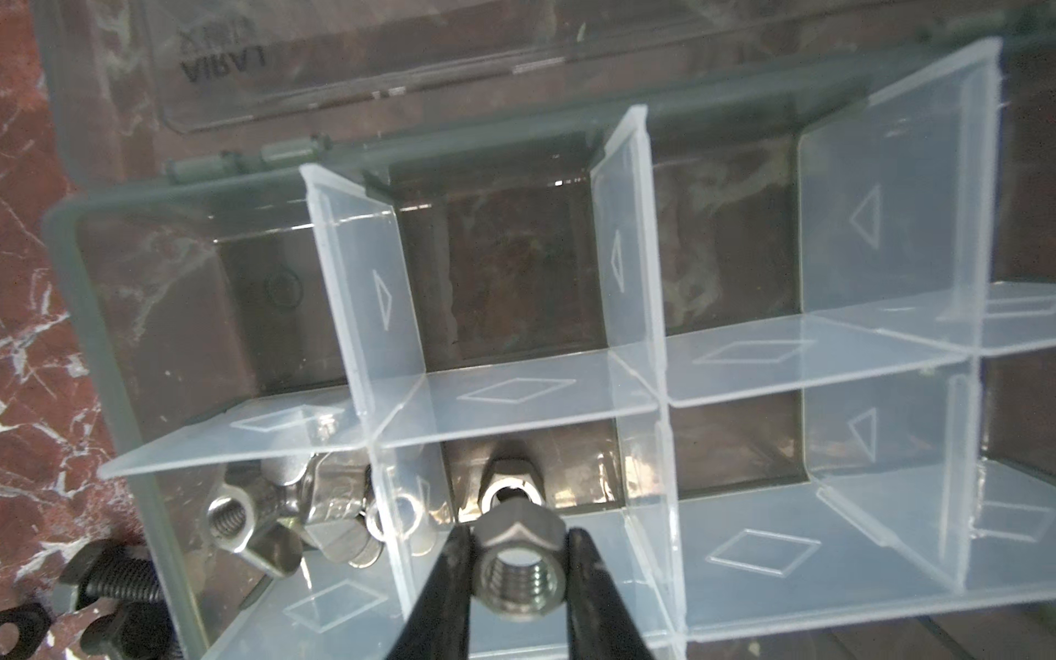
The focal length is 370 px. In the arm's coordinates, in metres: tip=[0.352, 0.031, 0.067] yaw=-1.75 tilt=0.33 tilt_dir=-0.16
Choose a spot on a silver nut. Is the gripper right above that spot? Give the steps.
Silver nut: pixel (518, 577)
Spot straight below the gripper: (518, 543)
Error right in the picture ≈ 0.000 m
Error up in the picture ≈ -0.002 m
Picture right, in the arm's axes = (cos(yaw), sin(yaw)) = (cos(-1.75), sin(-1.75)) = (-0.178, -0.984)
Picture up, in the arm's axes = (-sin(yaw), cos(yaw)) = (0.984, -0.178)
Move = error right · picture right + error up · picture up = 0.000 · (-0.178, -0.984) + (-0.002) · (0.984, -0.178) = (-0.002, 0.000) m
Target = tip + move = (0.352, 0.031) + (-0.002, 0.000) = (0.350, 0.031) m
Length of the move = √((-0.002)² + 0.000²) = 0.002 m
Lined up (within 0.02 m)? 0.002 < 0.02, so yes
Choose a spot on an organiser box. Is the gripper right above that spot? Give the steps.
Organiser box: pixel (84, 297)
Spot straight below the gripper: (518, 543)
Error right in the picture ≈ -0.117 m
Error up in the picture ≈ 0.057 m
Picture right, in the arm's axes = (cos(yaw), sin(yaw)) = (cos(-1.75), sin(-1.75)) = (-0.178, -0.984)
Picture up, in the arm's axes = (-sin(yaw), cos(yaw)) = (0.984, -0.178)
Move = error right · picture right + error up · picture up = -0.117 · (-0.178, -0.984) + 0.057 · (0.984, -0.178) = (0.077, 0.105) m
Target = tip + move = (0.352, 0.031) + (0.077, 0.105) = (0.429, 0.136) m
Length of the move = √(0.077² + 0.105²) = 0.130 m
Lined up (within 0.02 m)? 0.130 ≥ 0.02, so no
